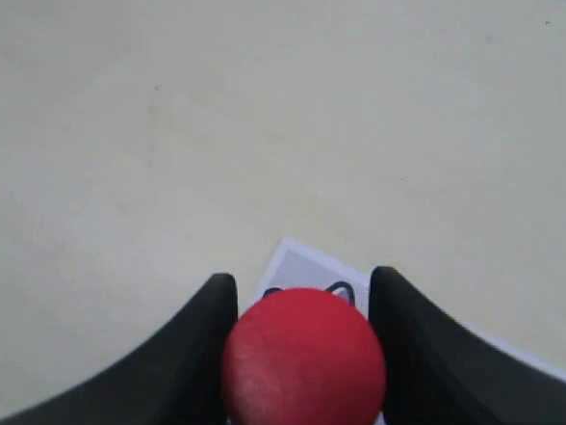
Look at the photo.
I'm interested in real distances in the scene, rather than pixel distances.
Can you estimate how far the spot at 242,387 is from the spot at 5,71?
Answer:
around 22.2 cm
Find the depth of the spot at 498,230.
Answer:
around 19.1 cm
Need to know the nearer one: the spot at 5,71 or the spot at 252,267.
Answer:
the spot at 252,267
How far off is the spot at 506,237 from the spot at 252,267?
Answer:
around 10.1 cm
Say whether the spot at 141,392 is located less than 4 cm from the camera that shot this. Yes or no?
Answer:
no
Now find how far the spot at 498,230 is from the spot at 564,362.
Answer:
around 5.2 cm
